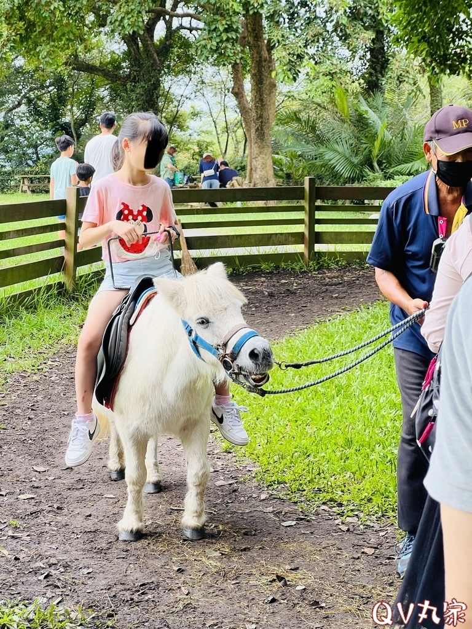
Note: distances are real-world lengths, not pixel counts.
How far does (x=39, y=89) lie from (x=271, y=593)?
33.1 m

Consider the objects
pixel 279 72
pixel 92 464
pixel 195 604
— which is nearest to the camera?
pixel 195 604

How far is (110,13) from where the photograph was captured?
17.1 m

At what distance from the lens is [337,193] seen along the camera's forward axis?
38.1 feet

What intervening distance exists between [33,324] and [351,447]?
14.5 feet

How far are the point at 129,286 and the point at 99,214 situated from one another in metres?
0.45

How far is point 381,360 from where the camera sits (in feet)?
21.0

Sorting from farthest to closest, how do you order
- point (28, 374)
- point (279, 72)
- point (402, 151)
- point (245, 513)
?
point (402, 151)
point (279, 72)
point (28, 374)
point (245, 513)

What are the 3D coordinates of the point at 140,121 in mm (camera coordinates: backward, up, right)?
(-3793, 1109, -548)

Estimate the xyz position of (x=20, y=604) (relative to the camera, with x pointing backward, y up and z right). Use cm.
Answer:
(-302, -132, -98)

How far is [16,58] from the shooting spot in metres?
31.2

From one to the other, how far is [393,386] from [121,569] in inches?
122

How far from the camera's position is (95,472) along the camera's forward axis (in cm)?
468

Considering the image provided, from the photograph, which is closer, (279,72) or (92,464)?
(92,464)

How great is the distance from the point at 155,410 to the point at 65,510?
3.67ft

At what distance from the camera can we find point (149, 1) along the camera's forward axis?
1575 cm

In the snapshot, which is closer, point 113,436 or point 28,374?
point 113,436

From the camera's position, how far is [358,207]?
41.0ft

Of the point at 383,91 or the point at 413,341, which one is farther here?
the point at 383,91

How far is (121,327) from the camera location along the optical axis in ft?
11.9

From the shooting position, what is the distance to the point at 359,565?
341 cm

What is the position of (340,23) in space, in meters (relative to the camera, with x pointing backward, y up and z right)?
(-17.25, 7.59, 2.72)

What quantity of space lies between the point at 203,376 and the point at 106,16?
22360 mm
